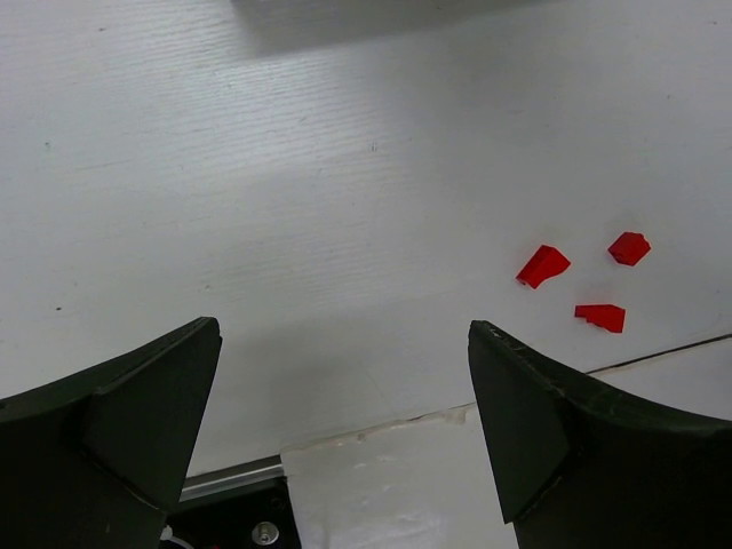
- Looking at this photo, is the spot at pixel (189, 208) or the spot at pixel (307, 434) farther from where the picture was taken?
- The spot at pixel (307, 434)
- Can you tell how far the spot at pixel (256, 519) is from the camera?
- Approximately 0.332 meters
- Estimate the distance from the camera to the spot at pixel (36, 303).
- Approximately 0.280 meters
